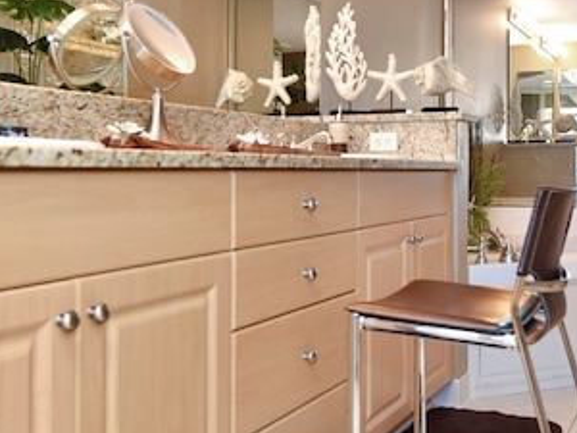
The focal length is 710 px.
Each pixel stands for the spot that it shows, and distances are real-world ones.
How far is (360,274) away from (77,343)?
95cm

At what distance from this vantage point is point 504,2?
4002 mm

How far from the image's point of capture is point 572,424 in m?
2.42

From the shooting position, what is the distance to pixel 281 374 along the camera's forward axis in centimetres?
155

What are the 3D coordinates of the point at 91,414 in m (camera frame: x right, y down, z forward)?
(-0.28, 0.28, 1.11)

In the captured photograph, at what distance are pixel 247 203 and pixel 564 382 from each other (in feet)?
6.44

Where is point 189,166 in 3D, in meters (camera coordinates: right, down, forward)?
(-0.17, -0.09, 1.26)

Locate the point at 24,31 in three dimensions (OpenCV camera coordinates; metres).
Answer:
(-0.59, -0.42, 1.65)

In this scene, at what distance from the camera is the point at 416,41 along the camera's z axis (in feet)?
11.8

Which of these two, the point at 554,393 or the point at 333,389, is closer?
the point at 333,389

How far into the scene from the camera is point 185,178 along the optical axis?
1.27 m

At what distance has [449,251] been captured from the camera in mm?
2543

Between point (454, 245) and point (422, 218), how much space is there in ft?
1.13

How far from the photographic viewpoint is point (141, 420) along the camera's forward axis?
1190 millimetres

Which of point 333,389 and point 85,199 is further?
point 333,389

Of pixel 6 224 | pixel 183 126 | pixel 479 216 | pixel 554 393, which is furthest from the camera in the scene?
pixel 479 216

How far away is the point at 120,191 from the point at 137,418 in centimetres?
36

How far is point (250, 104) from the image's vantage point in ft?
7.98

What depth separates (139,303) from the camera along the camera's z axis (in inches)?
46.5

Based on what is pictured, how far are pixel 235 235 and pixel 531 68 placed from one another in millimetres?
3031

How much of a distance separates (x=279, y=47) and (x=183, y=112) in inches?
24.5

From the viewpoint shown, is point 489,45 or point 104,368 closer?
point 104,368

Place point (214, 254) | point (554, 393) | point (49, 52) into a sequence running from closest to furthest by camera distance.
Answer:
point (214, 254) → point (49, 52) → point (554, 393)
